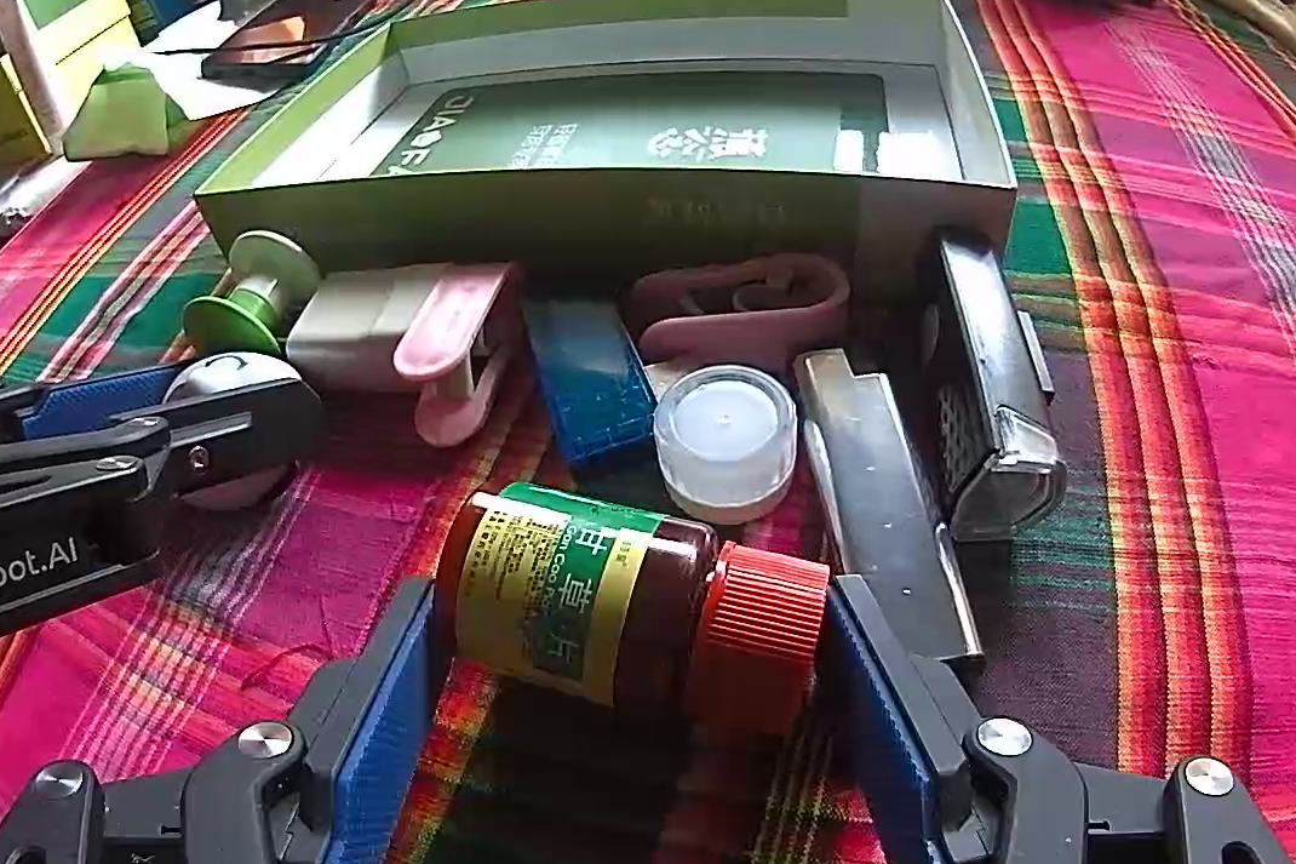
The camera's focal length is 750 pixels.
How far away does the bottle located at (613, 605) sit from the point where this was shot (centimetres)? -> 10.1
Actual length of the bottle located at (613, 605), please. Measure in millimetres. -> 56
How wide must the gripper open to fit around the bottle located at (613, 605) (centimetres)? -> 2.9
